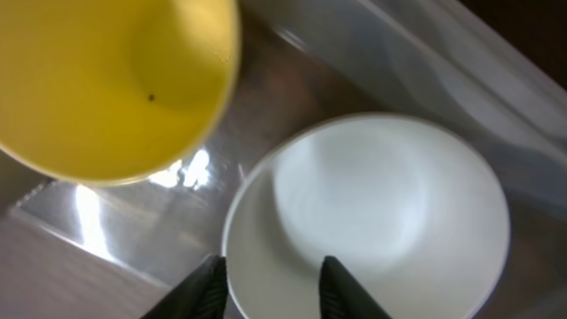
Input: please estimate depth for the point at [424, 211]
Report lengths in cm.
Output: The depth of the point at [424, 211] is 18.9 cm.
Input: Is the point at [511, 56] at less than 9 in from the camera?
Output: Yes
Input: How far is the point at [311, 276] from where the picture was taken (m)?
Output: Seen from the camera, the point at [311, 276] lies at a depth of 0.199 m.
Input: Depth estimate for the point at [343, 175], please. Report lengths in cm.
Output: The distance from the camera to the point at [343, 175] is 18.3 cm.
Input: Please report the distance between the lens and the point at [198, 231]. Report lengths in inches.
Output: In this image, the depth of the point at [198, 231] is roughly 7.4 in.
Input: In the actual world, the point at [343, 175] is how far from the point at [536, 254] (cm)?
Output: Measured point to point, the point at [343, 175] and the point at [536, 254] are 13.4 cm apart.
